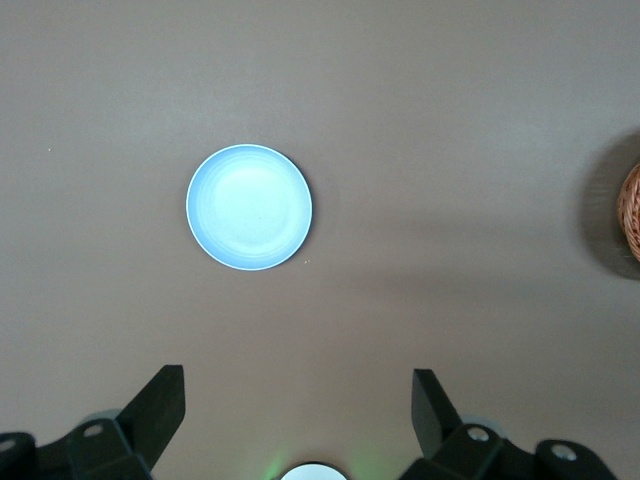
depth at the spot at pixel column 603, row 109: 59.0cm
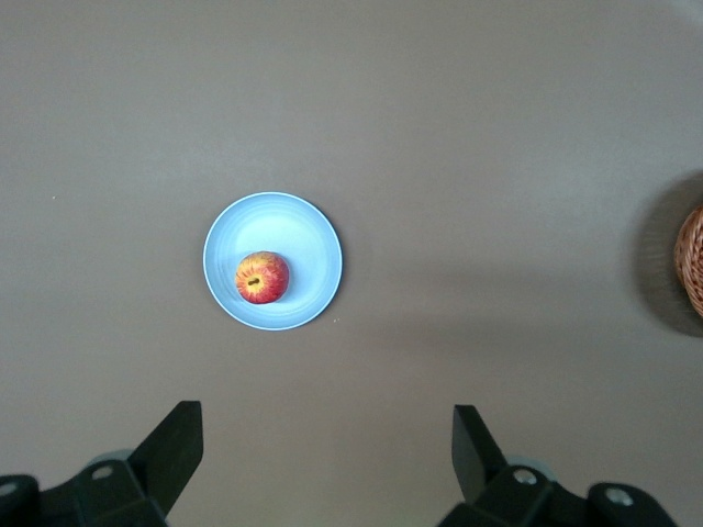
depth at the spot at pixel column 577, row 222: 62.0cm
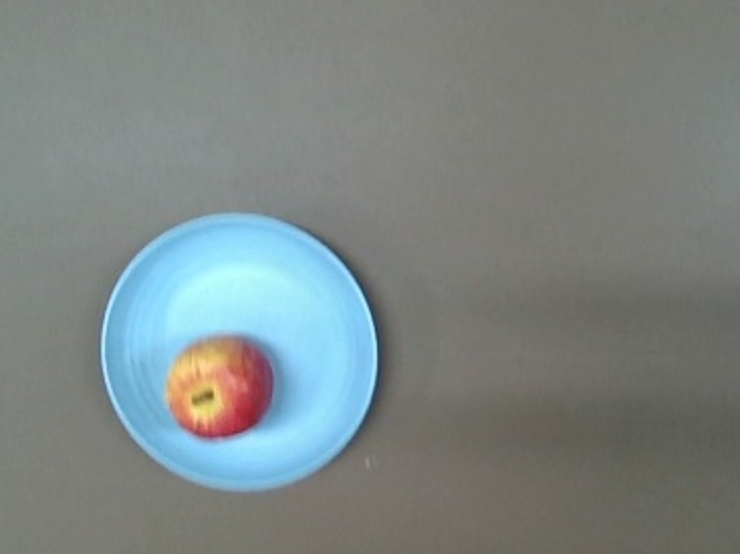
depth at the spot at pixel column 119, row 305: 56.9cm
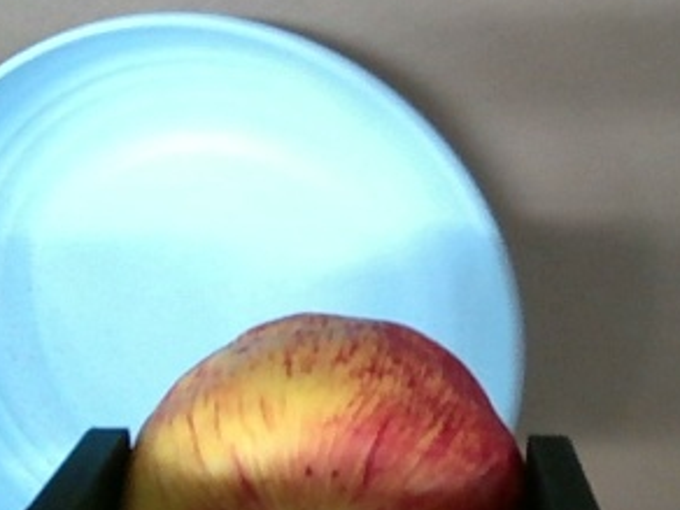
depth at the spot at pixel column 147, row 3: 27.7cm
